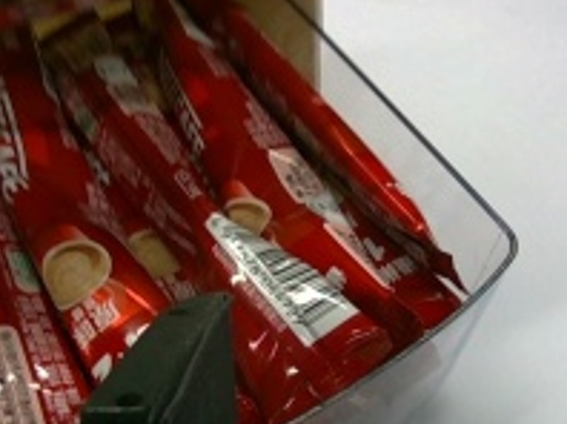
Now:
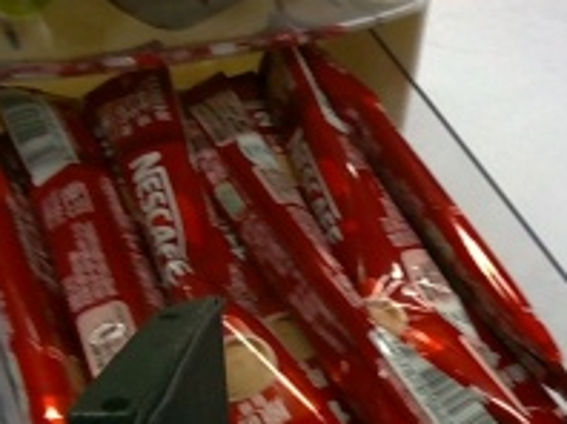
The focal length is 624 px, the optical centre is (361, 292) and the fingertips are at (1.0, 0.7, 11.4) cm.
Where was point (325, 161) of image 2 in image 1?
[184, 74]
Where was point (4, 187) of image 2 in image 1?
out of view
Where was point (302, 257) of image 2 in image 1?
[150, 164]
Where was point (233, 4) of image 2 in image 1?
out of view
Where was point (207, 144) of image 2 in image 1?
[66, 72]
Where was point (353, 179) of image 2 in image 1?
[213, 86]
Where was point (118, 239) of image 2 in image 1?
out of view
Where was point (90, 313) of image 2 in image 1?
out of view
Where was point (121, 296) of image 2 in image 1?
out of view
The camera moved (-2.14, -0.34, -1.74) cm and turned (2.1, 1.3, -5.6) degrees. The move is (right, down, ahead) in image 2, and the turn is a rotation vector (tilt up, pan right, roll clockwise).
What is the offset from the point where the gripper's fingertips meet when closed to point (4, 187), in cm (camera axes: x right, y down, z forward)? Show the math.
Match in image 1: out of view, so can't triangulate
Depth by eye ≈ 14.1 cm
Right of the camera = (x - centre x) * depth / focal length = (4 - 361) * 14.1 / 624 = -8.1 cm
Down from the camera = (y - centre y) * depth / focal length = (187 - 292) * 14.1 / 624 = -2.4 cm
From the fingertips = (right, down, depth) - fingertips = (-8.1, -2.4, 14.1) - (1.0, 0.7, 11.4) = (-9.1, -3.1, 2.7) cm
Between the fingers? no
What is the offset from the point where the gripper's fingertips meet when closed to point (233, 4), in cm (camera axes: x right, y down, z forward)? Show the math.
Match in image 1: out of view, so can't triangulate
Depth by eye ≈ 13.2 cm
Right of the camera = (x - centre x) * depth / focal length = (233 - 361) * 13.2 / 624 = -2.7 cm
Down from the camera = (y - centre y) * depth / focal length = (4 - 292) * 13.2 / 624 = -6.1 cm
From the fingertips = (right, down, depth) - fingertips = (-2.7, -6.1, 13.2) - (1.0, 0.7, 11.4) = (-3.7, -6.8, 1.8) cm
Between the fingers? no
